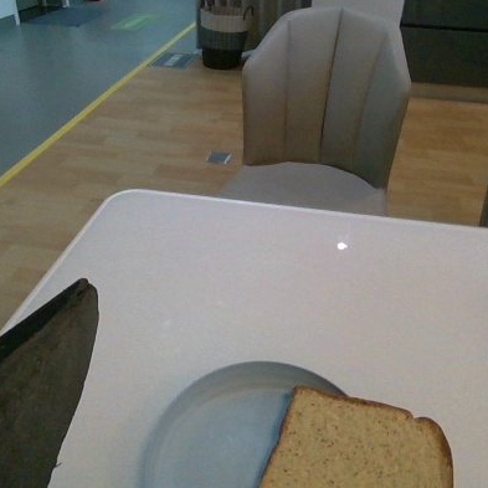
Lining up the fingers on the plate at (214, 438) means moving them 4 centimeters to the left and 34 centimeters down.
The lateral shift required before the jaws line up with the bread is 6 centimeters to the right.
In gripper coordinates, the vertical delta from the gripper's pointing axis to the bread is 31 centimeters down.
